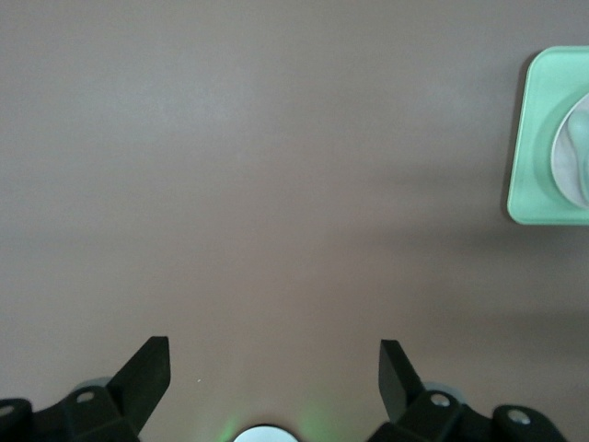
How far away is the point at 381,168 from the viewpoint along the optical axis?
57.4 cm

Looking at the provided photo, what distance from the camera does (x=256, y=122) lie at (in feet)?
1.841

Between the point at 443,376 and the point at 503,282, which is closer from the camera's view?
the point at 503,282

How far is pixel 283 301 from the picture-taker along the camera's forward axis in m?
0.633

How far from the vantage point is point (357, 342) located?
0.649m

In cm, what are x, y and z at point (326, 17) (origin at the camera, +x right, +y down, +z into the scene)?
(4.3, -30.5, 52.3)

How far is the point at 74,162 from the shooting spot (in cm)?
58.3

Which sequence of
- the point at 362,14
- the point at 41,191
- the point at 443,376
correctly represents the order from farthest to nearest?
the point at 443,376
the point at 41,191
the point at 362,14

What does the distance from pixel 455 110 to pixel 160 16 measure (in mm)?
469

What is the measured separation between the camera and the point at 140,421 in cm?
12.6

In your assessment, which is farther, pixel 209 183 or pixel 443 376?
pixel 443 376

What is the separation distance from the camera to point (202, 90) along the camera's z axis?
1.810 feet

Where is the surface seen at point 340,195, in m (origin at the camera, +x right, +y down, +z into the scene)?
(0.071, -0.048, 0.586)

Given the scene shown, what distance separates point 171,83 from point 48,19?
0.200m

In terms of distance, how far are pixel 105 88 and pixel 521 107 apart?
2.121 feet

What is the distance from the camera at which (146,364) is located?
13.1cm

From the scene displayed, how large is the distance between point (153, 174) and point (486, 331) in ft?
2.106

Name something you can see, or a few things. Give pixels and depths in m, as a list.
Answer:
- tray [538, 138]: 0.552 m
